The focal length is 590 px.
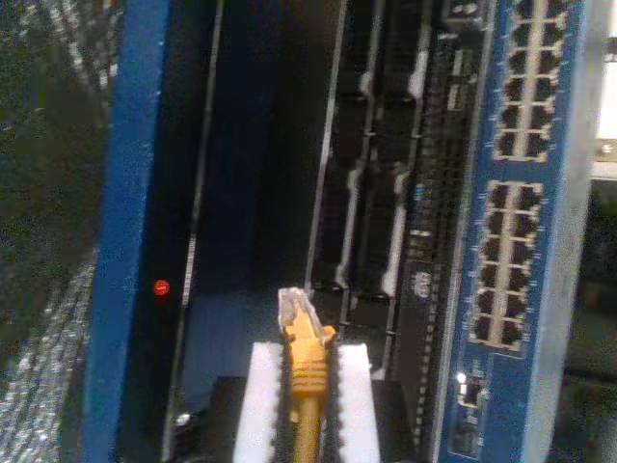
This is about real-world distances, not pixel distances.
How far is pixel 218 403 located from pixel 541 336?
0.583 feet

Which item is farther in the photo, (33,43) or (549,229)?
(549,229)

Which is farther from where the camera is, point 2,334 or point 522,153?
point 522,153

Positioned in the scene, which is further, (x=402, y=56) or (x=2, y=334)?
(x=402, y=56)

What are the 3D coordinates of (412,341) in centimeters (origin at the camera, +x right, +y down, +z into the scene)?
(5.2, 6.1, 31.8)

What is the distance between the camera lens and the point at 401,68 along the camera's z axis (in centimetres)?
32.1

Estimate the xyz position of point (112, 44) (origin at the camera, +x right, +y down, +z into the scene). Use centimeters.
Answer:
(-10.8, -9.8, 31.3)

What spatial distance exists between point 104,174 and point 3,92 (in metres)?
0.07

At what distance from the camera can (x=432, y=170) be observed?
31.6cm

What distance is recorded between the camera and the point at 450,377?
0.32 meters

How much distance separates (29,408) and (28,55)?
0.571 ft

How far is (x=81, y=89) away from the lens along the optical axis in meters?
0.30

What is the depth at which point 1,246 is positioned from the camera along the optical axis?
27.4 cm

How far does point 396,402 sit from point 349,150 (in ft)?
0.54

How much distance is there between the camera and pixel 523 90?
11.97 inches

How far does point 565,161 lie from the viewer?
298mm

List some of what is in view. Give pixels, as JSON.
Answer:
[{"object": "small red light", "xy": [161, 287]}, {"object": "cable", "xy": [306, 387]}]

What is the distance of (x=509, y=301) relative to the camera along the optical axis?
308mm
